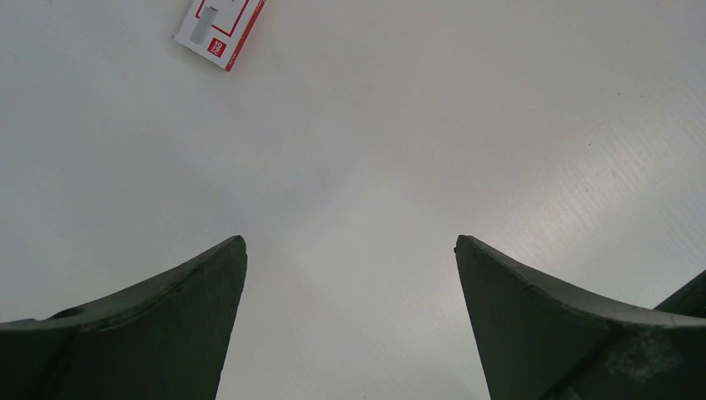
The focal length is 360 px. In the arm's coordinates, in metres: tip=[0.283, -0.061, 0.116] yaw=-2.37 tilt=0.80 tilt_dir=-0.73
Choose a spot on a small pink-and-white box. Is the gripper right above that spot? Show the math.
Small pink-and-white box: pixel (221, 23)
Going straight down, the gripper lands at: (362, 214)
Error right in the image ≈ -0.094 m
Error up in the image ≈ 0.129 m
Image right, in the arm's axes = (cos(yaw), sin(yaw)) = (cos(-2.37), sin(-2.37)) = (-0.717, -0.697)
Image up, in the arm's axes = (-sin(yaw), cos(yaw)) = (0.697, -0.717)
Move = error right × image right + error up × image up = -0.094 × (-0.717, -0.697) + 0.129 × (0.697, -0.717) = (0.157, -0.027) m
New position = tip + move = (0.283, -0.061) + (0.157, -0.027) = (0.440, -0.088) m
Length of the move = √(0.157² + (-0.027)²) = 0.159 m
Lined up (within 0.02 m)? 0.159 ≥ 0.02, so no
